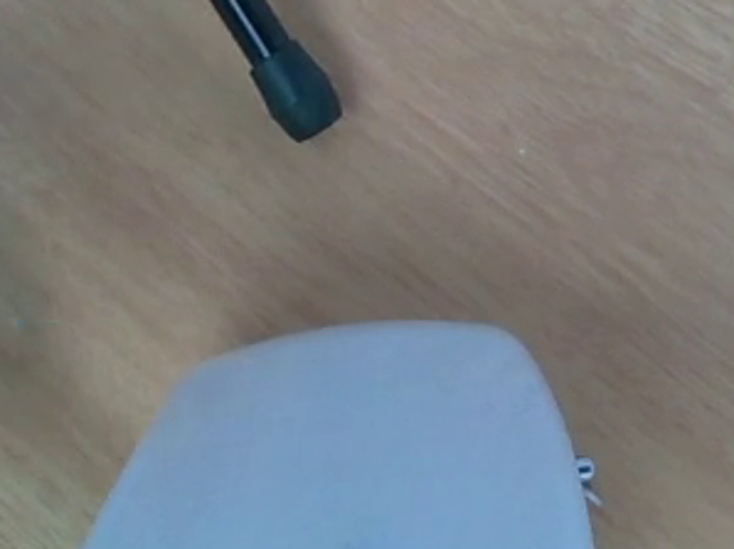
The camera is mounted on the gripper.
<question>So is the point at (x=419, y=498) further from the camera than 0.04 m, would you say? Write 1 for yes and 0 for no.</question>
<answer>1</answer>
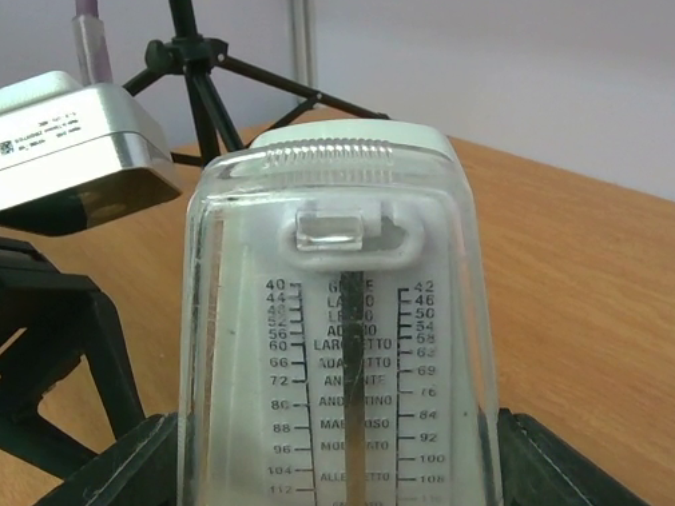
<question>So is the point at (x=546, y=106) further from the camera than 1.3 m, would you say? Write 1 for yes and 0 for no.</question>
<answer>0</answer>
